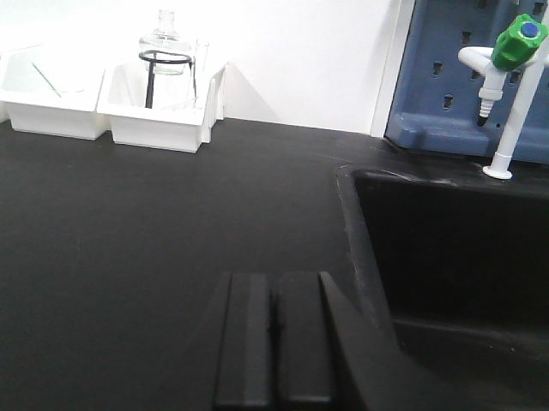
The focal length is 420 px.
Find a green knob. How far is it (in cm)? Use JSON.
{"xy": [515, 38], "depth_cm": 42.2}
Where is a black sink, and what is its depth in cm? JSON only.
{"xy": [455, 247], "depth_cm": 66.9}
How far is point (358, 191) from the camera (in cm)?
64.0
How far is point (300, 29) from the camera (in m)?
0.765
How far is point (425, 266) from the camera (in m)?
0.687
